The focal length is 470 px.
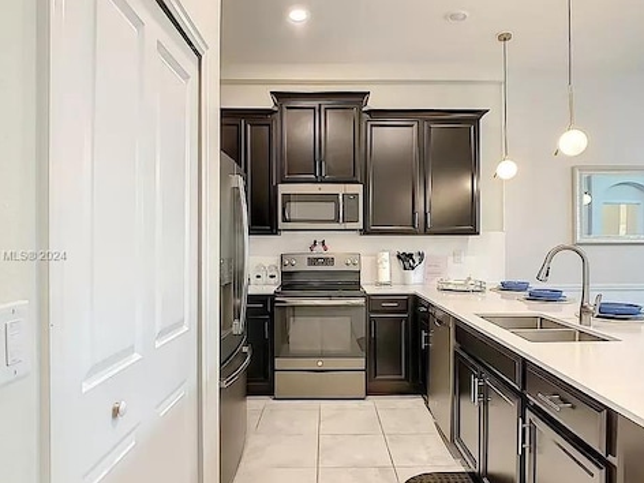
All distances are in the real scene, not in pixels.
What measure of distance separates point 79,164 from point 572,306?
2930 mm

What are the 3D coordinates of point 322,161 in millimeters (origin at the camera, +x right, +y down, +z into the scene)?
(8, -721, 4263)

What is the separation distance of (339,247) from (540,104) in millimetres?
2509

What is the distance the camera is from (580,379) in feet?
4.55

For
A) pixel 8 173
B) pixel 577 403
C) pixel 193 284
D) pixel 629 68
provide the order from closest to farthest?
1. pixel 8 173
2. pixel 577 403
3. pixel 193 284
4. pixel 629 68

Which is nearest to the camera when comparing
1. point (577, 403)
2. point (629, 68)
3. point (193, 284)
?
point (577, 403)

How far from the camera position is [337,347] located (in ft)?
12.9

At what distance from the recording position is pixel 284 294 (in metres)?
3.99

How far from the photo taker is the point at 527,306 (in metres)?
2.96

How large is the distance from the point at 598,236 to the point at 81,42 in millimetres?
5006

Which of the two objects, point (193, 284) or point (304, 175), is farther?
point (304, 175)

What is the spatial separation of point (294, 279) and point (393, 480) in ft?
7.23

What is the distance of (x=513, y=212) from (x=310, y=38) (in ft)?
8.48

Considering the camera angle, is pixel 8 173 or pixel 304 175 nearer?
pixel 8 173

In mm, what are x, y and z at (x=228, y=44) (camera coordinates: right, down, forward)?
(-803, -1692, 4073)

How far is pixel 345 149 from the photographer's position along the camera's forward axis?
4.28m

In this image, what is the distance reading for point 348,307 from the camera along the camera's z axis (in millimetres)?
3936

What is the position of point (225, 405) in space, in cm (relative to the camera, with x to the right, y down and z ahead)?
(-48, 83, 232)

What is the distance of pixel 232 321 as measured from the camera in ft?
8.01

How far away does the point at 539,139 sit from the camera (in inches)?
187

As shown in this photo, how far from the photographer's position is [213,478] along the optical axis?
6.55 ft

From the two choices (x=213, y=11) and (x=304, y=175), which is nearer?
(x=213, y=11)

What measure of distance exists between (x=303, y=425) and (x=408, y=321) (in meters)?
1.26
